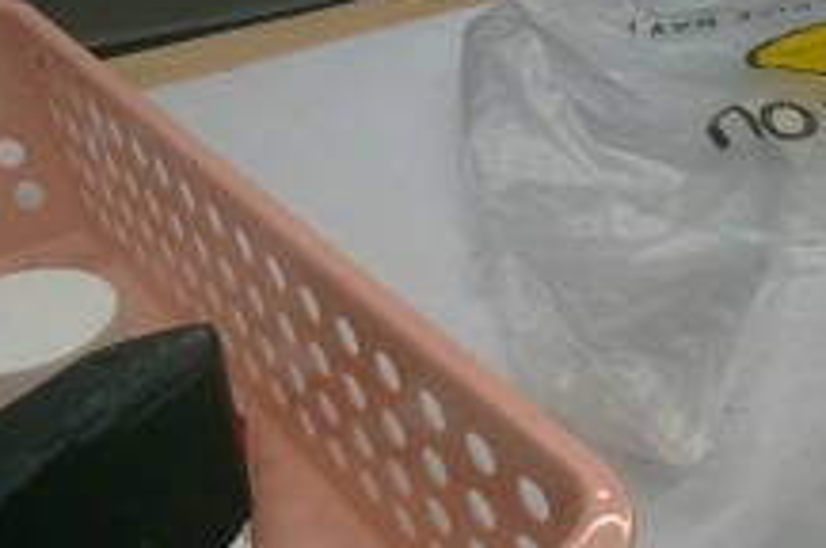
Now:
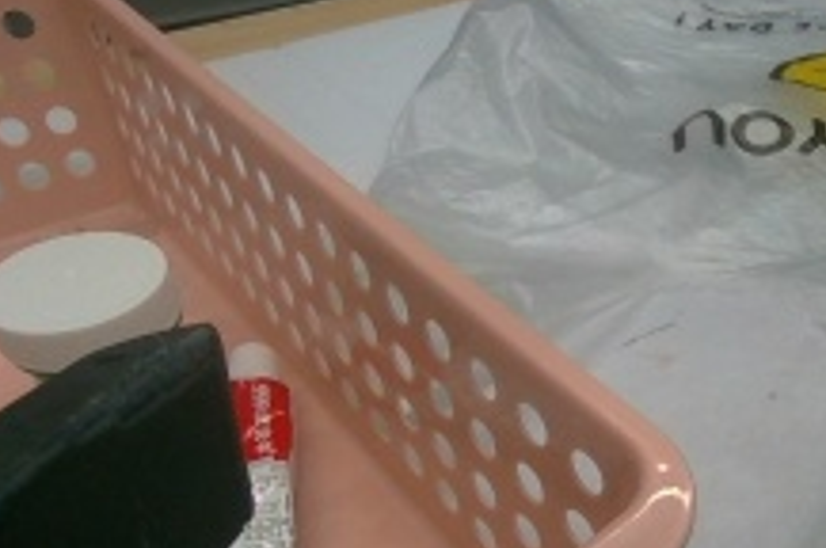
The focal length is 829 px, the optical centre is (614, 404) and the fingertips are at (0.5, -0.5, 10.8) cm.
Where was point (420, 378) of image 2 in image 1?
[373, 408]
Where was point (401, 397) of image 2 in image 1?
[356, 426]
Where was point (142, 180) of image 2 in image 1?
[94, 211]
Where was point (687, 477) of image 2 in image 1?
[627, 504]
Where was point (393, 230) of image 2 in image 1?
[336, 264]
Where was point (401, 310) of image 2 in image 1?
[351, 341]
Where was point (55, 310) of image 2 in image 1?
[1, 349]
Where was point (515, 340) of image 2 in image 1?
[460, 371]
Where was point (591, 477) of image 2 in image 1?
[538, 504]
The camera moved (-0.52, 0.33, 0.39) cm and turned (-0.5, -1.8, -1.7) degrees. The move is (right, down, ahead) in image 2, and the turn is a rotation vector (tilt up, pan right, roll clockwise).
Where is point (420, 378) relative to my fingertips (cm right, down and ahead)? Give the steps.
Match in image 1: (373, 408)
Lens distortion: small
Without the rotation = (373, 408) rotated by (0.5, 1.8, 1.7) degrees = (401, 394)
Disparity in x = 401 - 420 = -19 px
Pixels from centre = 401 - 614 = -213 px
Depth = (focal length * move right - pixels from centre * move ahead) / disparity = (829 * (-0.52) - (-213) * 0.39) / (-19) = (-431.08 - (-83.07)) / (-19) = -348.01 / (-19) = 18.3 cm
Right of the camera = (x - centre x) * depth / focal length = (420 - 614) * 18.3 / 829 = -4.3 cm
Down from the camera = (y - centre y) * depth / focal length = (378 - 404) * 18.3 / 829 = -0.6 cm
Offset = (right, down, depth) - fingertips = (-4.3, -0.6, 18.3) - (0.5, -0.5, 10.8) = (-4.8, -0.1, 7.5) cm
Between the fingers? no
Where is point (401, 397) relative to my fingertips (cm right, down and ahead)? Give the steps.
Match in image 1: (356, 426)
Lens distortion: small
Without the rotation = (356, 426) rotated by (0.5, 1.8, 1.7) degrees = (384, 411)
Disparity in x = 384 - 401 = -17 px
Pixels from centre = 384 - 614 = -230 px
Depth = (focal length * move right - pixels from centre * move ahead) / disparity = (829 * (-0.52) - (-230) * 0.39) / (-17) = (-431.08 - (-89.7)) / (-17) = -341.38 / (-17) = 20.1 cm
Right of the camera = (x - centre x) * depth / focal length = (401 - 614) * 20.1 / 829 = -5.2 cm
Down from the camera = (y - centre y) * depth / focal length = (397 - 404) * 20.1 / 829 = -0.2 cm
Offset = (right, down, depth) - fingertips = (-5.2, -0.2, 20.1) - (0.5, -0.5, 10.8) = (-5.7, 0.3, 9.3) cm
Between the fingers? no
